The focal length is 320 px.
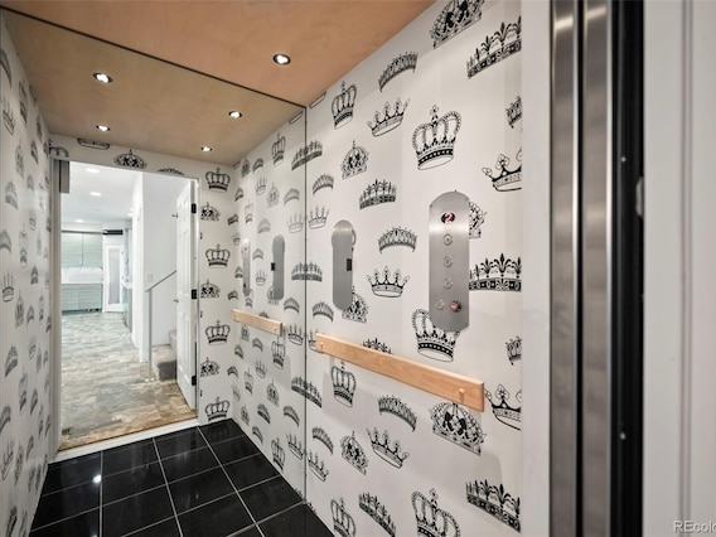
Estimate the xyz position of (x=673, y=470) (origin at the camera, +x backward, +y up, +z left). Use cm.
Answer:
(-54, -33, -51)

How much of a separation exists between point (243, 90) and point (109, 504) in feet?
8.15

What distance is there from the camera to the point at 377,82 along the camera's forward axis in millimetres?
1397

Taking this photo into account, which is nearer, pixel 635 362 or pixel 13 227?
pixel 635 362

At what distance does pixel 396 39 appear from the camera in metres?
1.30

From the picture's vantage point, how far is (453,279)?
109 cm

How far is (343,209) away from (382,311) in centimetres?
55

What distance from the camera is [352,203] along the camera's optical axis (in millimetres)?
1539

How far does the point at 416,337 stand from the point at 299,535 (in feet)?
4.27

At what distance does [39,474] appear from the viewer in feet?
6.25

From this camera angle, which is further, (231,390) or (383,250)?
(231,390)

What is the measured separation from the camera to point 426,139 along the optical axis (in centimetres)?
118

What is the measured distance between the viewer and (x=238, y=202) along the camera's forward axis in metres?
2.87

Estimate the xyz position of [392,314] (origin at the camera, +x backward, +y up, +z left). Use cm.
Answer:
(-132, -19, -14)

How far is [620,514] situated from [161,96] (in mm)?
2384

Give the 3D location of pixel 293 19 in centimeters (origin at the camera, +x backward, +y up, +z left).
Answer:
(-120, 93, 24)

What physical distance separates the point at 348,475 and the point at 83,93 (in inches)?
95.4

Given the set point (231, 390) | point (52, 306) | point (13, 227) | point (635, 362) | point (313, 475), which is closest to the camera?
point (635, 362)

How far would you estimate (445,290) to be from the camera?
1.11 meters

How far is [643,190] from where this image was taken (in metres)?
0.57

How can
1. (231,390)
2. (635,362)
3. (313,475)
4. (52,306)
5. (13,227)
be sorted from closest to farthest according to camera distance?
1. (635,362)
2. (13,227)
3. (313,475)
4. (52,306)
5. (231,390)

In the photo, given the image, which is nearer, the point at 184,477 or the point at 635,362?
the point at 635,362

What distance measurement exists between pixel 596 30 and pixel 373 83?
3.20 feet
